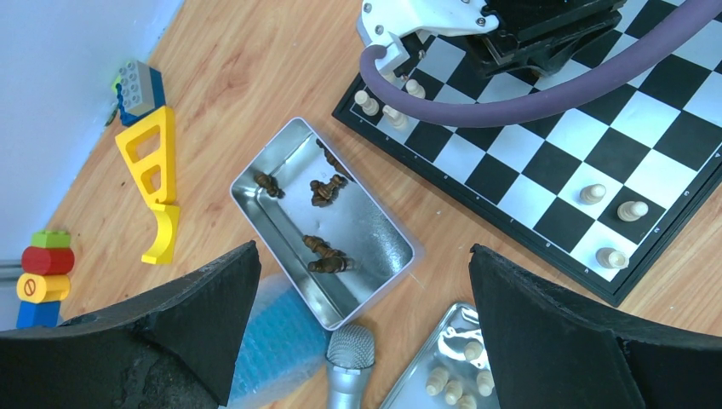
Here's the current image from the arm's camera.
The metal tray located at x=352, y=223 is roughly 0.119 metres across.
Looking at the metal tray located at x=352, y=223 and the silver microphone, the camera sits closer to the silver microphone.
Given the board and the yellow toy located at x=158, y=255, the farther one from the lens is the yellow toy.
Straight-line distance, the metal tray located at x=352, y=223 to the yellow toy located at x=158, y=255: 0.258 metres.
